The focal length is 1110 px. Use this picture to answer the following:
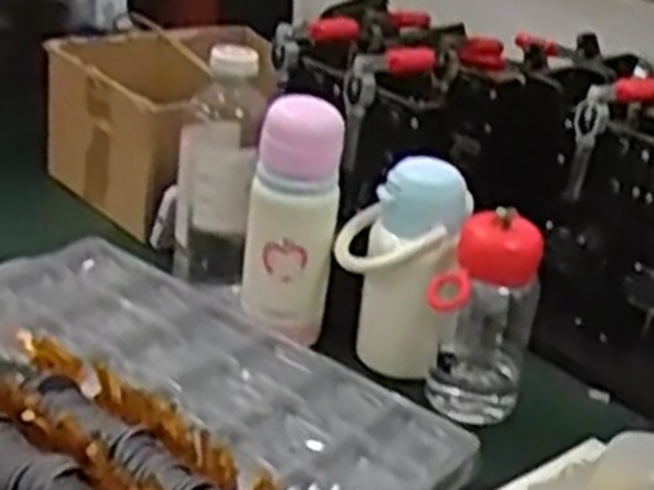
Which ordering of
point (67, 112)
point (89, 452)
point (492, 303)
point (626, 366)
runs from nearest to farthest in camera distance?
point (89, 452), point (492, 303), point (626, 366), point (67, 112)

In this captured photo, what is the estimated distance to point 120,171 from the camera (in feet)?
4.109

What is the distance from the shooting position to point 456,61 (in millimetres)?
1115

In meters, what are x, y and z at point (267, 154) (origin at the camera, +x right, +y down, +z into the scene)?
(-0.049, -0.075, 0.933)

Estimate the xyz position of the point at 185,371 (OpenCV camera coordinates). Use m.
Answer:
(-0.117, 0.105, 0.932)

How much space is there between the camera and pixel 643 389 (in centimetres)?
99.1

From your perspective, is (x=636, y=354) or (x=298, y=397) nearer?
(x=298, y=397)

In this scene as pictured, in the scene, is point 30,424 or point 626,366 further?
point 626,366

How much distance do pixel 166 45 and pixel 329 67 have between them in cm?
30.3

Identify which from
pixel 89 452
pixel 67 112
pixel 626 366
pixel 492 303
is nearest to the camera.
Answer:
pixel 89 452

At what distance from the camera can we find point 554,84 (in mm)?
1157

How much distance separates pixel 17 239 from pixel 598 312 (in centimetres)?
69.4

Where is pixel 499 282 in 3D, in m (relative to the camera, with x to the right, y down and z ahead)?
(0.137, 0.030, 0.868)

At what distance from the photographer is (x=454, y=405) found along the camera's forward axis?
93.7 centimetres

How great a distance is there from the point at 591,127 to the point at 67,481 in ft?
1.789

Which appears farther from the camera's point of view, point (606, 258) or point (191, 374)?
point (606, 258)

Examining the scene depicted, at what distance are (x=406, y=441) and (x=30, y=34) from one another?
1.044m

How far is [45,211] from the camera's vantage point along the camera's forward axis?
4.459ft

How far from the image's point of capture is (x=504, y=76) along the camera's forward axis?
1163 mm

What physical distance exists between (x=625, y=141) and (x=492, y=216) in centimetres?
19.3

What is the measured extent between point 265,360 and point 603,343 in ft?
1.029

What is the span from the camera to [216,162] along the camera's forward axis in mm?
1030

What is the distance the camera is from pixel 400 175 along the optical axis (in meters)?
0.918
